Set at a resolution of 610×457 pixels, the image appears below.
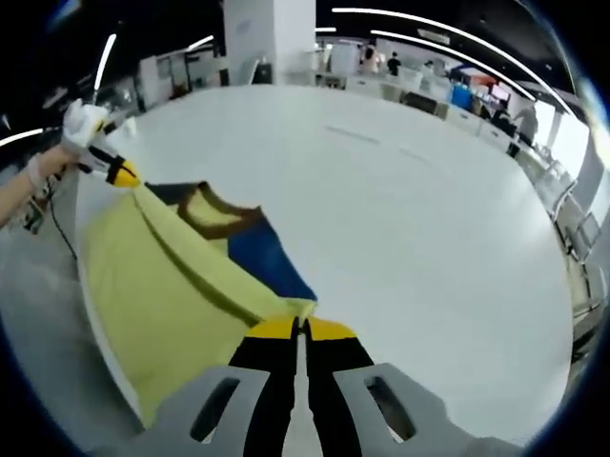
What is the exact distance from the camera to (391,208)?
24.2cm

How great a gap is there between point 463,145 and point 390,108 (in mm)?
334

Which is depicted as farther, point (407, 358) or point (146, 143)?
point (146, 143)

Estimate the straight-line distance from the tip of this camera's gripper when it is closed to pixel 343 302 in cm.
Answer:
4.2

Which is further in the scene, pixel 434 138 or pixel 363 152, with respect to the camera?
pixel 434 138

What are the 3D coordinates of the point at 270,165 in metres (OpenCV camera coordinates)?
(-0.051, -0.103, 0.313)

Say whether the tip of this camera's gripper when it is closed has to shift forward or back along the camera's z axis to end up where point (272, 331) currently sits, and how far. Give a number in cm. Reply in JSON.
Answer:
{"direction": "back", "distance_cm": 3.7}

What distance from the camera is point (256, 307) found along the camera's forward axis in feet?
0.490

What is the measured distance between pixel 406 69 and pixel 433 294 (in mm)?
2336

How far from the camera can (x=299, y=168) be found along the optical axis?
0.306 metres

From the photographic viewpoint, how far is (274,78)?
2.163 m

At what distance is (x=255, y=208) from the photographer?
0.231 metres

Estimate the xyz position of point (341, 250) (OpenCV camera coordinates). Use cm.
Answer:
(4.0, 2.2, 19.9)

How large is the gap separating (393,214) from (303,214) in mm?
112

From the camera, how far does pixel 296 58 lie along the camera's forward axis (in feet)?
7.065

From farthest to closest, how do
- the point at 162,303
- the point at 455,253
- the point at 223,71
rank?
the point at 223,71
the point at 455,253
the point at 162,303

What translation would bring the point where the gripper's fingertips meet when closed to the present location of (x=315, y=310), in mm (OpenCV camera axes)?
(0, 12, 29)

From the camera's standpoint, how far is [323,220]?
8.93 inches

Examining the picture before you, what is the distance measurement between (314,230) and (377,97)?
230.4 centimetres

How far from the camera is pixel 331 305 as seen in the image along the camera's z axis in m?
0.160

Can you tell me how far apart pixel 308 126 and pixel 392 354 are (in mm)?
474

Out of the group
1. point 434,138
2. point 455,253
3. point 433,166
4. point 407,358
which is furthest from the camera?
point 434,138

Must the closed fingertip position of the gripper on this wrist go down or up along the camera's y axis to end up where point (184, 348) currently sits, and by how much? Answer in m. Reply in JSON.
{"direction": "down", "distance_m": 0.045}

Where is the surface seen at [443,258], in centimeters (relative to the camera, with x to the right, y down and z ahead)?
(16.1, 3.3, 18.6)

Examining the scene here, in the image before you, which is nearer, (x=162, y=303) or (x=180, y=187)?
(x=162, y=303)

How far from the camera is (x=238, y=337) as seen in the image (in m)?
0.138

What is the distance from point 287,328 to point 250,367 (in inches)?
1.32
